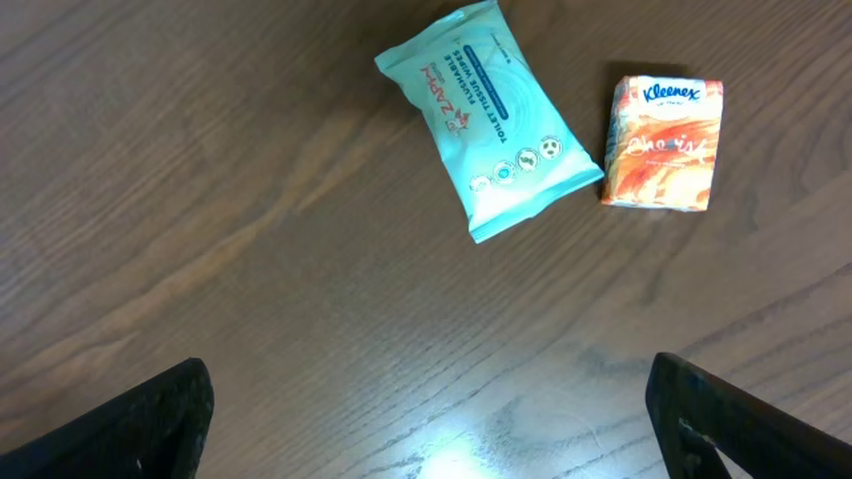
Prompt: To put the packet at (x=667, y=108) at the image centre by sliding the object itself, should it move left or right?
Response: left

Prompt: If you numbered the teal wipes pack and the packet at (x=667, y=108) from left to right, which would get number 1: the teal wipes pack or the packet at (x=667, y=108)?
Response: the teal wipes pack

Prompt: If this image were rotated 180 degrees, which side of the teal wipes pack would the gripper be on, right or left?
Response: right

